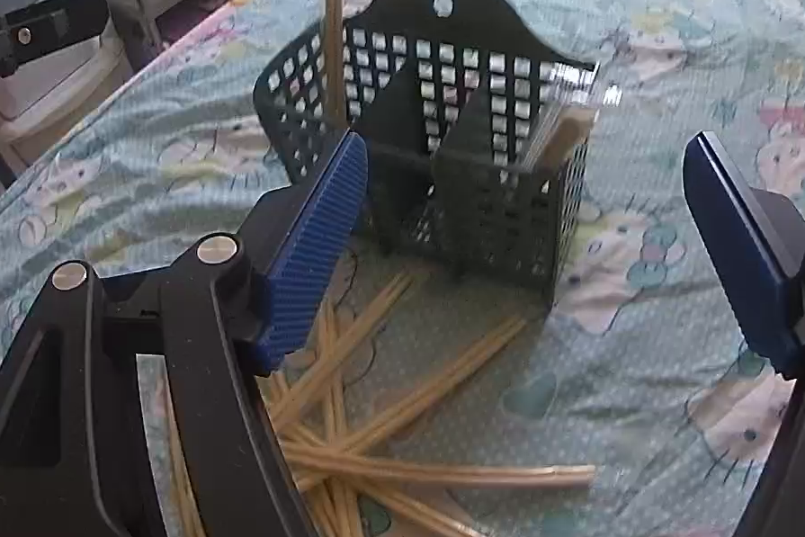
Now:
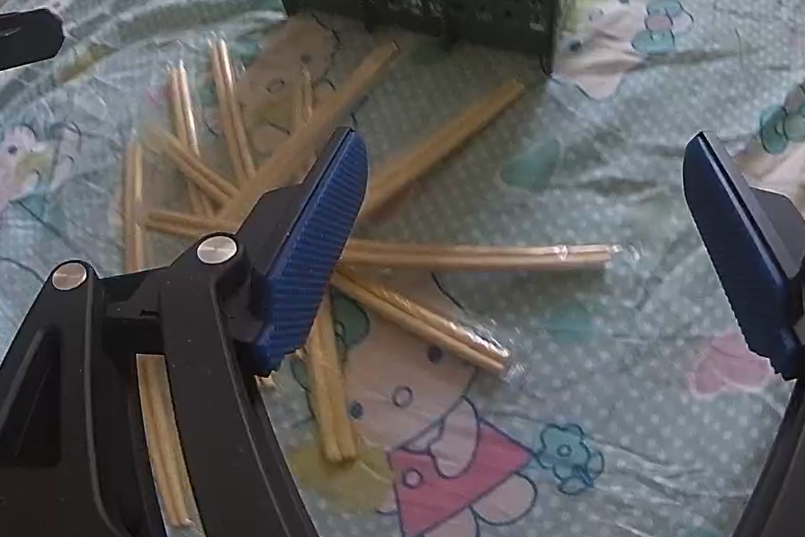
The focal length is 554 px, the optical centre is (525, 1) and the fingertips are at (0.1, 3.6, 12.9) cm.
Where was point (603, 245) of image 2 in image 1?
[589, 464]
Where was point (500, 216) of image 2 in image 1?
[502, 439]
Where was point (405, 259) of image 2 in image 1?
[421, 477]
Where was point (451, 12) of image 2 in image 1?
[460, 244]
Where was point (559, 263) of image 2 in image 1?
[550, 480]
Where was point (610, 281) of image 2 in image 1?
[594, 493]
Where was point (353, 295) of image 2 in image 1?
[378, 499]
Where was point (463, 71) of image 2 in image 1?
[471, 304]
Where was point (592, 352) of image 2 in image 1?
out of view
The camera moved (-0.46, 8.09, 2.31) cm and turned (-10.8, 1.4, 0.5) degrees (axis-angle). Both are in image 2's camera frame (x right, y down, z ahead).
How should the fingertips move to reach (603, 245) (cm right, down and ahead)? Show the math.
In image 1: (589, 464)
Lens distortion: too large to triangulate
Estimated depth ~ 21.0 cm
Right of the camera ~ 3.2 cm
Down from the camera ~ 10.0 cm
From the fingertips = (right, down, depth) - fingertips = (3.2, 10.0, 21.0) - (0.1, 3.6, 12.9) = (3.1, 6.4, 8.1) cm
Would closing now pinch that exact spot? no
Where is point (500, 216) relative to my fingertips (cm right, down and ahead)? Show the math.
In image 1: (502, 439)
Lens distortion: too large to triangulate
Estimated depth ~ 22.1 cm
Right of the camera ~ -1.0 cm
Down from the camera ~ 9.1 cm
From the fingertips = (right, down, depth) - fingertips = (-1.0, 9.1, 22.1) - (0.1, 3.6, 12.9) = (-1.1, 5.5, 9.2) cm
Would closing now pinch that exact spot? no
